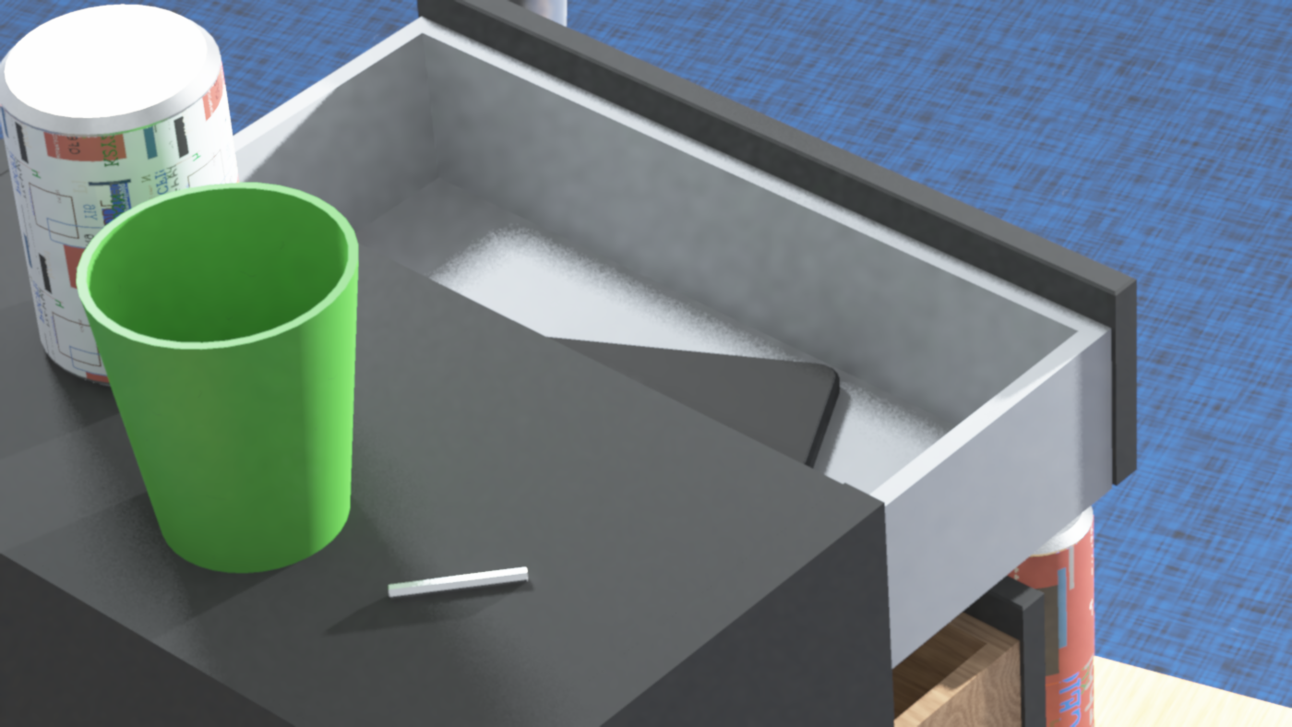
- Which of the two, point 1103,652 or the cup @ 238,405, is further from the camera?
- The more distant is point 1103,652.
- Which of the two, point 298,671 or point 1070,703, is further from the camera?
- The more distant is point 1070,703.
- Which of the two, point 678,267 or point 900,99, is further from the camera?
- The more distant is point 900,99.
- Which of the two, point 549,83 or point 1098,647, is further from the camera?
- The more distant is point 1098,647.
